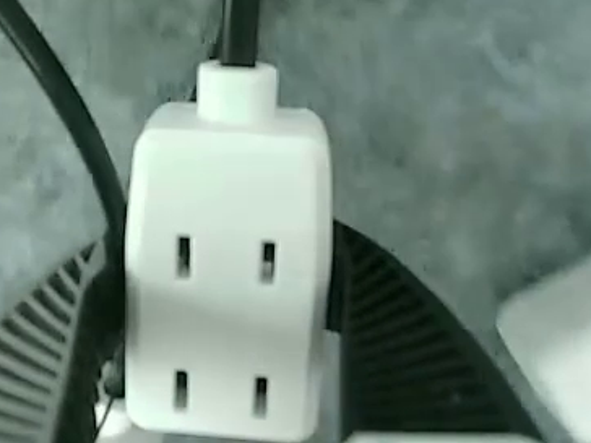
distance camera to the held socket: 11 centimetres
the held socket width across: 3 centimetres
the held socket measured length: 6 centimetres
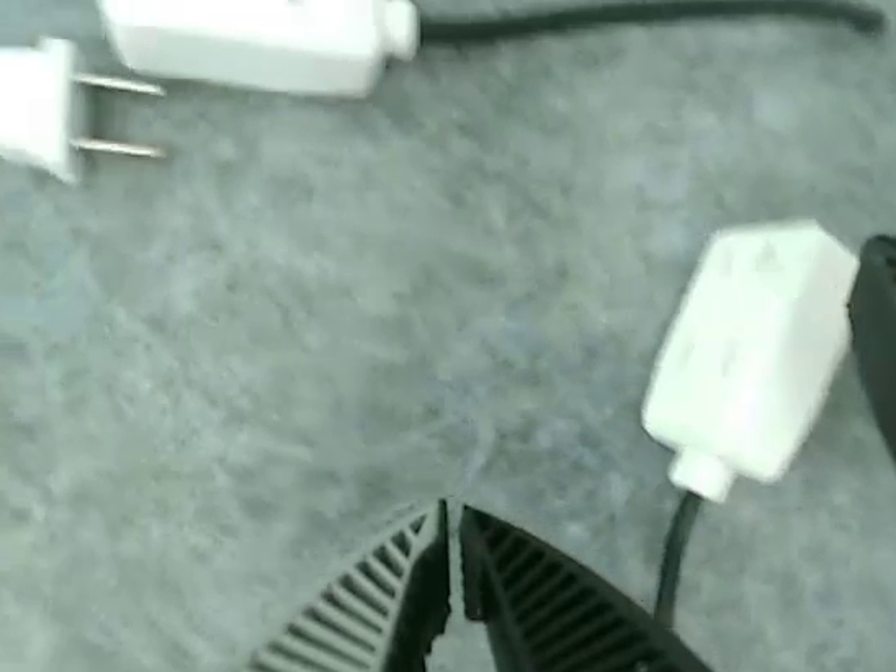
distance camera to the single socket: 15 centimetres
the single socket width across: 4 centimetres
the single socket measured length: 6 centimetres
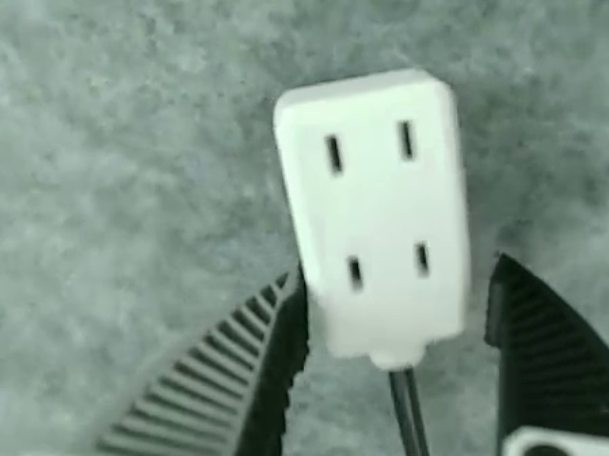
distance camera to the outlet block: 10 centimetres
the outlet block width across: 3 centimetres
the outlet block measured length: 5 centimetres
